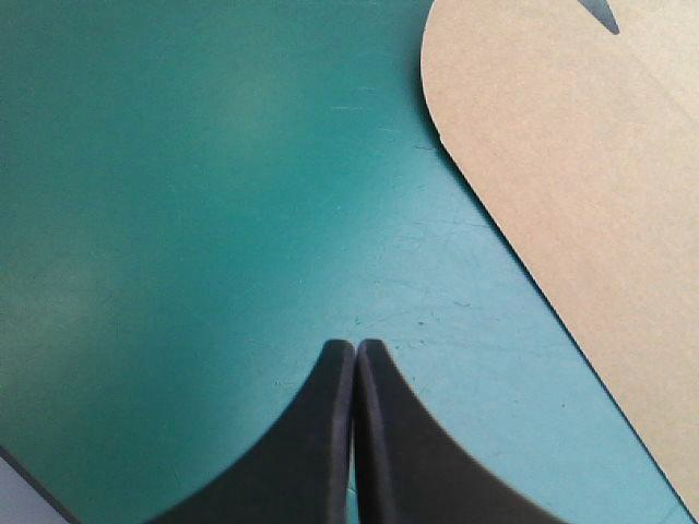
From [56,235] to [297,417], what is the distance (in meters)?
0.216

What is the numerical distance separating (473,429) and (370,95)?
17.7 cm

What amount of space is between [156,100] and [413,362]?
19.2 cm

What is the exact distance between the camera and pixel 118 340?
235 mm

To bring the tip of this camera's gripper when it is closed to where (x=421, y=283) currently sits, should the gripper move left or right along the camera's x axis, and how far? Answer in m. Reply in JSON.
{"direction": "right", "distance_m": 0.032}

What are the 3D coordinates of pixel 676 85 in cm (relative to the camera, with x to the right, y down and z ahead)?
(17.9, -8.3, 29.8)

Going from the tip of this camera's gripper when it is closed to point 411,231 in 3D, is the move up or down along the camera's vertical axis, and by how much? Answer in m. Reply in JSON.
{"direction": "up", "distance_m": 0.034}

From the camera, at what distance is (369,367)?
103 mm

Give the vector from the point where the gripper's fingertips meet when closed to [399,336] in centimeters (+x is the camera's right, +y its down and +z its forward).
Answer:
(2.1, 1.1, 11.2)

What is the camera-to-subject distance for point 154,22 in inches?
12.47

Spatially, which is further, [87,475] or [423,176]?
[423,176]

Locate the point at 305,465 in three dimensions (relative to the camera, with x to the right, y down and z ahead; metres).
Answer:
(-0.006, 0.030, 0.072)

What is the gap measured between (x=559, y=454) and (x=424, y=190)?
0.129 meters

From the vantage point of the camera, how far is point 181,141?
0.280m

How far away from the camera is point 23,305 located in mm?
241

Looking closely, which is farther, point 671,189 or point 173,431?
point 671,189

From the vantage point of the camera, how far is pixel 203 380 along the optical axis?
228 mm

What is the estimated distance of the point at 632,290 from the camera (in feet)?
0.802

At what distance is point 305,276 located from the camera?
0.248 metres

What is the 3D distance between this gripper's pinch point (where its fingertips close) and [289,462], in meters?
0.051

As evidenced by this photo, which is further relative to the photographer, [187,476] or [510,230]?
[510,230]

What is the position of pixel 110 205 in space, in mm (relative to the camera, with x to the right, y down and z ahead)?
(-115, -15, 263)

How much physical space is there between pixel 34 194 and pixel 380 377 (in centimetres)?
23.5

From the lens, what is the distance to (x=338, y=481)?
0.222 ft

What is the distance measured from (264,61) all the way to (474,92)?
0.386 feet
